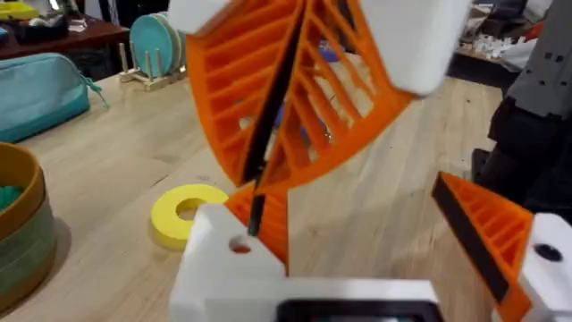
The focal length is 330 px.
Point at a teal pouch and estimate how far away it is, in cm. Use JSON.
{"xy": [45, 85], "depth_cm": 49.5}
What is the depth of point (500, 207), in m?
0.19
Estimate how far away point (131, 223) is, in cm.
36.5
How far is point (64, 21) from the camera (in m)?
1.20
